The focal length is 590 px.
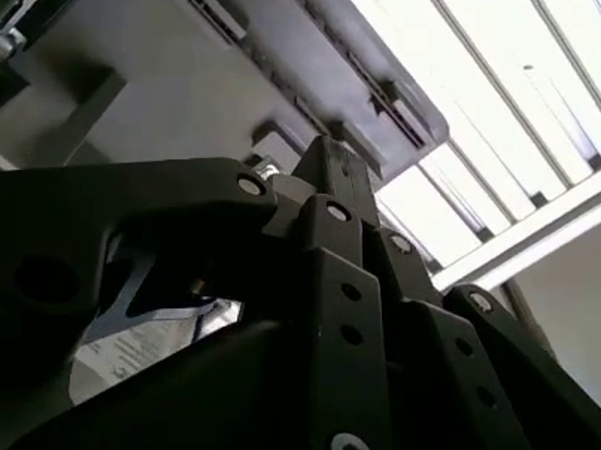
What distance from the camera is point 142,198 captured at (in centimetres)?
9.5

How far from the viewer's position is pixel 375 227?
0.127 meters

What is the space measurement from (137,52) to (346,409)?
0.275 metres

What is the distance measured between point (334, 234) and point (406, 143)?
0.232m

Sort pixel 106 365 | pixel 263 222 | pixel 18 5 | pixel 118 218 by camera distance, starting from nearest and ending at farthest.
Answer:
pixel 118 218 < pixel 263 222 < pixel 18 5 < pixel 106 365

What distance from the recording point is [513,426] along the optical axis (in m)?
0.077

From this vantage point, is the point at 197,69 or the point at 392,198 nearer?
the point at 197,69

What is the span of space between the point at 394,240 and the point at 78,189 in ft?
0.210

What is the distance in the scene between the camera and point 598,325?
76.6 centimetres

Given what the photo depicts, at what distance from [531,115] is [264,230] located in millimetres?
268

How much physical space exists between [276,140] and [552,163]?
167 millimetres

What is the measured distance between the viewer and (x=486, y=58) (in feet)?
1.030

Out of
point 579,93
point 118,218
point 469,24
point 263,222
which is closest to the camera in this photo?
point 118,218

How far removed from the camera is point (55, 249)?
7.8 centimetres

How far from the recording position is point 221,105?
320 millimetres

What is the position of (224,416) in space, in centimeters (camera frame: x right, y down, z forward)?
(-0.9, 2.2, 7.0)

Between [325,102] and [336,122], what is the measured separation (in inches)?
0.54

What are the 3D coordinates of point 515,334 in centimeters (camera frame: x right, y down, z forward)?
(3.9, 2.0, 10.6)

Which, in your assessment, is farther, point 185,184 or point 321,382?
point 185,184

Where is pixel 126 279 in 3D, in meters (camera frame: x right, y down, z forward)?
(-0.028, 0.009, 0.097)

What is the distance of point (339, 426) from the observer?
0.066 metres

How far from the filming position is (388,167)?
341 mm
